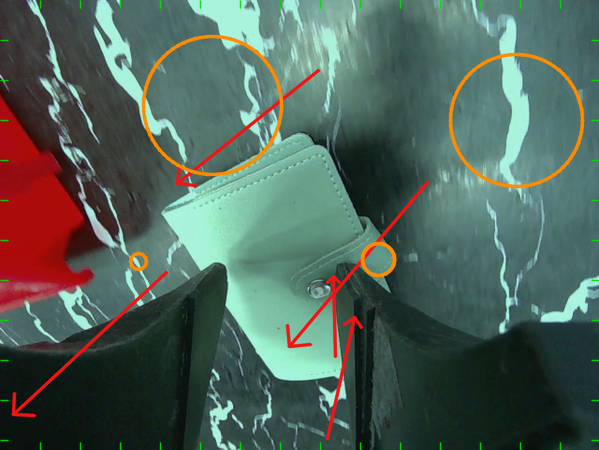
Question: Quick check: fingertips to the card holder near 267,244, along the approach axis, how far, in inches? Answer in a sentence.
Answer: Along the gripper's pointing direction, the card holder near 267,244 lies ahead of the fingertips by 0.3 inches.

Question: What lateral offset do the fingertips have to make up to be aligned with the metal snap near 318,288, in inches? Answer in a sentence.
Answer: The off-center distance of the metal snap near 318,288 from the gripper centerline is 0.6 inches right.

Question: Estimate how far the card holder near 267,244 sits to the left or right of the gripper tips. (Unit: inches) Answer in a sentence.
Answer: Measured left/right from the fingertips, the card holder near 267,244 sits 0.2 inches left.

